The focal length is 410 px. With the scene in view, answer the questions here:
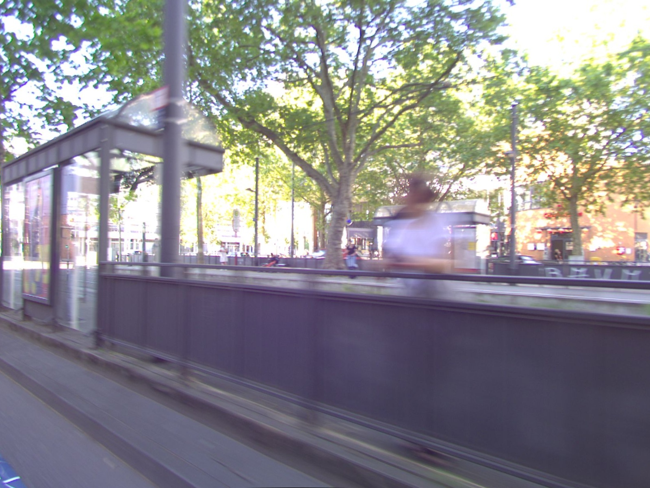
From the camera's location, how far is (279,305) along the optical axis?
10.0m

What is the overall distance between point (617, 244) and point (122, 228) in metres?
50.0

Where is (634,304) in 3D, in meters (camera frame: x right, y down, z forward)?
(6.76, 1.28, 9.35)

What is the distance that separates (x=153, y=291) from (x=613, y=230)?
5000 cm

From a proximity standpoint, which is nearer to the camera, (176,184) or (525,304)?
(176,184)

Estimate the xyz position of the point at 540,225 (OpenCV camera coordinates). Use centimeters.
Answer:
(2521, -216, 4952)

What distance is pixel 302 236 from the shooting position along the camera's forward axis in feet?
159

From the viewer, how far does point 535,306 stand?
10.3 meters

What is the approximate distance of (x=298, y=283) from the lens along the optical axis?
1536 centimetres

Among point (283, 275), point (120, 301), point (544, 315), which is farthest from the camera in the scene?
point (283, 275)

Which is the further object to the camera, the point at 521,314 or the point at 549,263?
the point at 549,263

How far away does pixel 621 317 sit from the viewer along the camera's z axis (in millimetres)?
8947

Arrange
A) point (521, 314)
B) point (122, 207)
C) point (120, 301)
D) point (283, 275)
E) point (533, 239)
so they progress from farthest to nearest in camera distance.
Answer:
point (533, 239)
point (122, 207)
point (283, 275)
point (521, 314)
point (120, 301)

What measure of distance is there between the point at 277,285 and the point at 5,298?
930cm

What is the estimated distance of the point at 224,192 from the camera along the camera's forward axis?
4214 cm

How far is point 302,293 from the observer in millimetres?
13009

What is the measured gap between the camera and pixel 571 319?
866cm

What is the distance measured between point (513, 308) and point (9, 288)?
9.01 meters

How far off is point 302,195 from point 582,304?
33.5 m

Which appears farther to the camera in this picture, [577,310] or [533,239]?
[533,239]

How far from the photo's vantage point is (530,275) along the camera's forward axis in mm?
1798

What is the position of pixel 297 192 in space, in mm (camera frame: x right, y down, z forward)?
(-2752, -4887, 39720)

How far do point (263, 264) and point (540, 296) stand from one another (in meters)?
9.69
